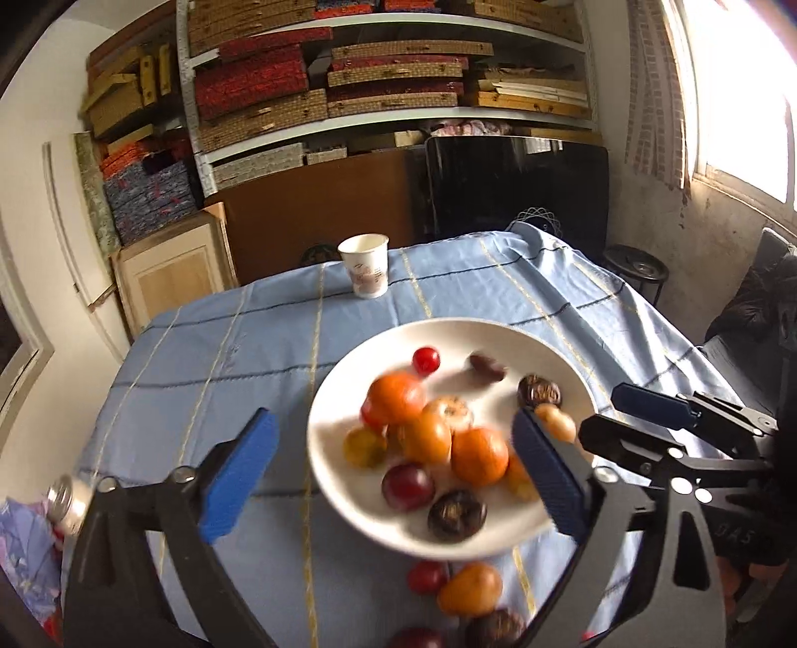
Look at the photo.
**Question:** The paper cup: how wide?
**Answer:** 63 mm

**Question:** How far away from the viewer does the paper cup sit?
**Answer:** 419 mm

